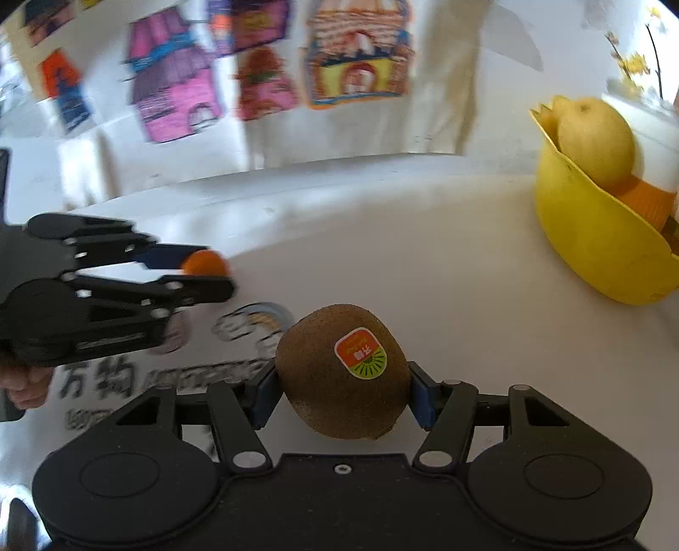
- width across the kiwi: 1.9 in
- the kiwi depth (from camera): 4.3 in
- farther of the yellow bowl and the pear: the yellow bowl
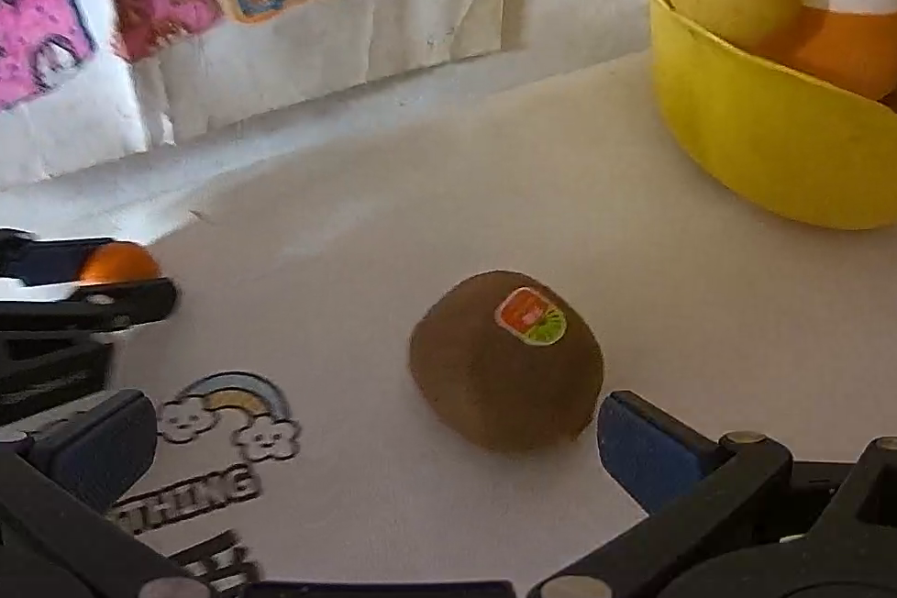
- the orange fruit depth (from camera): 10.7 in
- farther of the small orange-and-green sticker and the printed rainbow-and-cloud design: the printed rainbow-and-cloud design
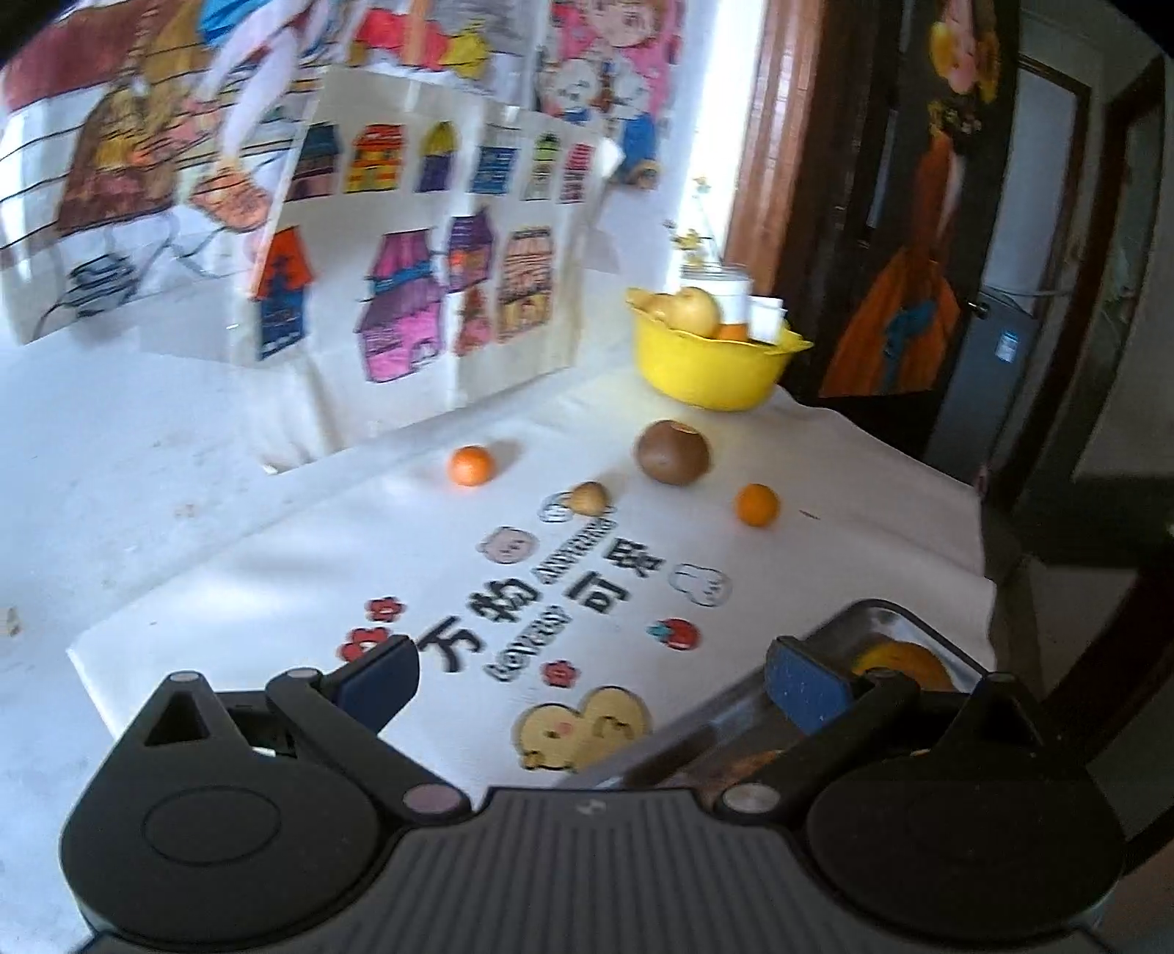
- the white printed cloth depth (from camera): 11.6 in
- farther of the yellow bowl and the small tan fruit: the yellow bowl
